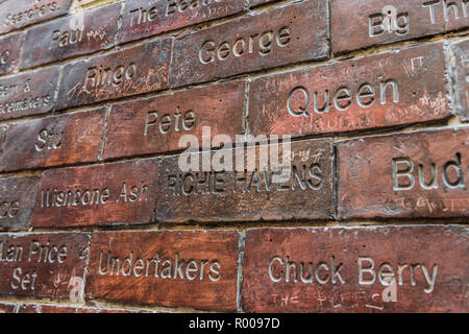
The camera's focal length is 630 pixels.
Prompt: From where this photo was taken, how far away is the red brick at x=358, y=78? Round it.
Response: Somewhere near 24 inches.

